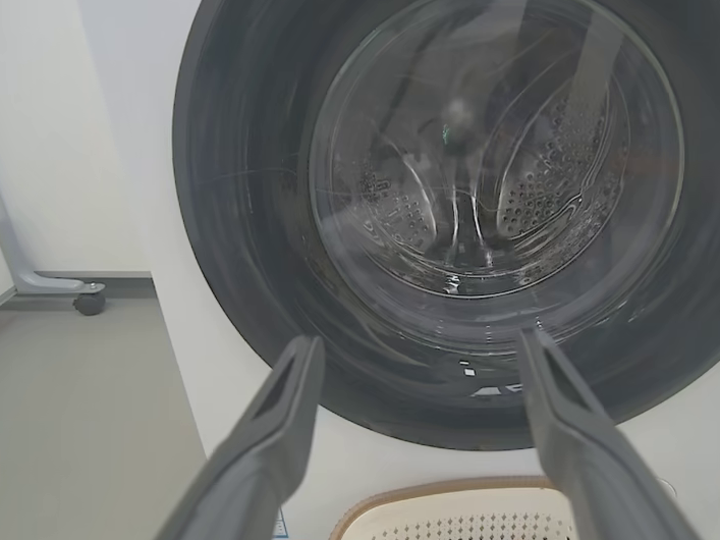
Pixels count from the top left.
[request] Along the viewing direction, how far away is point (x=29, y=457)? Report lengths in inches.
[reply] roughly 31 inches
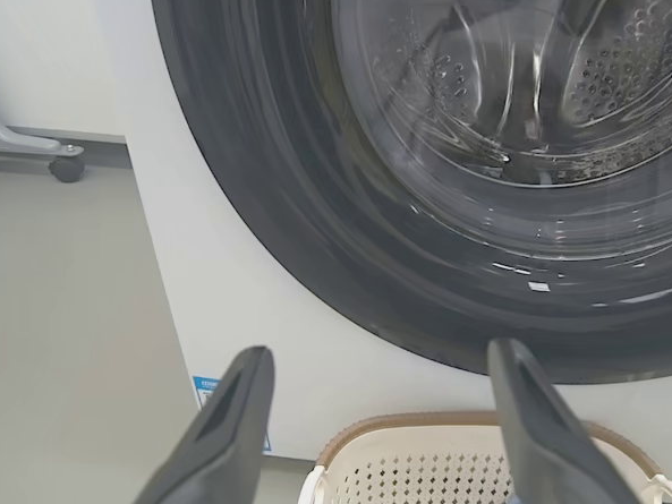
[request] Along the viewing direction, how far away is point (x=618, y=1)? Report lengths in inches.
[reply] roughly 14 inches
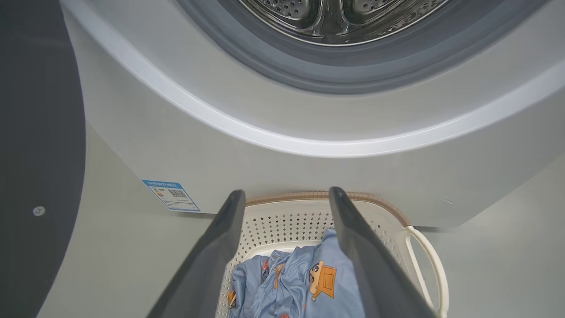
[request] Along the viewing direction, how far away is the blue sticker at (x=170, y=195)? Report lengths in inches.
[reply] roughly 16 inches
